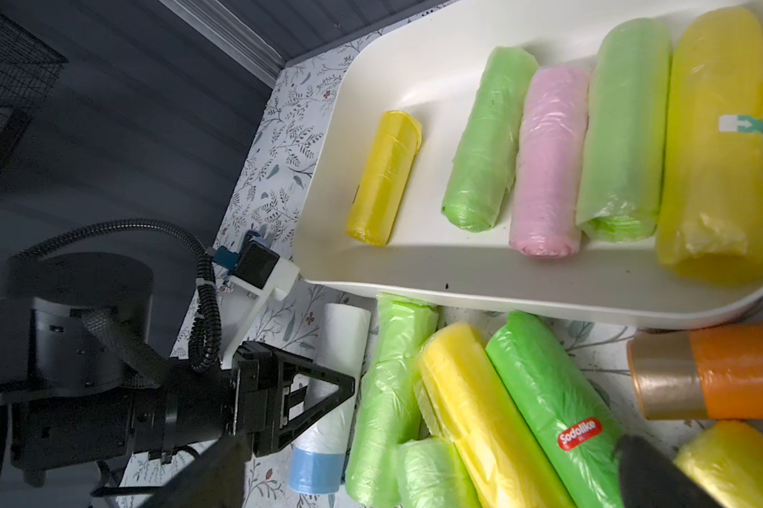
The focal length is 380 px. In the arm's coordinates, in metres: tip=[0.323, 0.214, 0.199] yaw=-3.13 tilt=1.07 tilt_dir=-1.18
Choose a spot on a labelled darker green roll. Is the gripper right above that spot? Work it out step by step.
Labelled darker green roll: at (576, 428)
Where the gripper would land: (586, 460)
Offset right in the image ≈ -0.003 m
Offset up in the image ≈ 0.015 m
Image right, in the arm's axes = (cos(yaw), sin(yaw)) = (cos(-3.13), sin(-3.13)) = (-1.000, -0.012)
Image up, in the arm's axes = (-sin(yaw), cos(yaw)) = (0.012, -1.000)
Move = offset right × image right + offset up × image up = -0.003 × (-1.000, -0.012) + 0.015 × (0.012, -1.000) = (0.003, -0.015) m
Target = tip + move = (0.323, 0.214) + (0.003, -0.015) = (0.326, 0.199) m
Length of the move = √(0.003² + (-0.015)²) = 0.015 m
Lined up (within 0.02 m)? 0.015 < 0.02, so yes
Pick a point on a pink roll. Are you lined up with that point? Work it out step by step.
Pink roll: at (546, 234)
Where the gripper would land: (586, 460)
Offset right in the image ≈ -0.002 m
Offset up in the image ≈ 0.125 m
Image right, in the arm's axes = (cos(yaw), sin(yaw)) = (cos(-3.13), sin(-3.13)) = (-1.000, -0.012)
Image up, in the arm's axes = (-sin(yaw), cos(yaw)) = (0.012, -1.000)
Move = offset right × image right + offset up × image up = -0.002 × (-1.000, -0.012) + 0.125 × (0.012, -1.000) = (0.004, -0.125) m
Target = tip + move = (0.323, 0.214) + (0.004, -0.125) = (0.327, 0.089) m
Length of the move = √(0.004² + (-0.125)²) = 0.125 m
Lined up (within 0.02 m)? 0.125 ≥ 0.02, so no
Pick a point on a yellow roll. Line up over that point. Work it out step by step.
Yellow roll: at (371, 218)
Where the gripper would land: (586, 460)
Offset right in the image ≈ -0.167 m
Offset up in the image ≈ 0.191 m
Image right, in the arm's axes = (cos(yaw), sin(yaw)) = (cos(-3.13), sin(-3.13)) = (-1.000, -0.012)
Image up, in the arm's axes = (-sin(yaw), cos(yaw)) = (0.012, -1.000)
Move = offset right × image right + offset up × image up = -0.167 × (-1.000, -0.012) + 0.191 × (0.012, -1.000) = (0.169, -0.189) m
Target = tip + move = (0.323, 0.214) + (0.169, -0.189) = (0.492, 0.025) m
Length of the move = √(0.169² + (-0.189)²) = 0.254 m
Lined up before the move (within 0.02 m)? 0.254 ≥ 0.02, so no
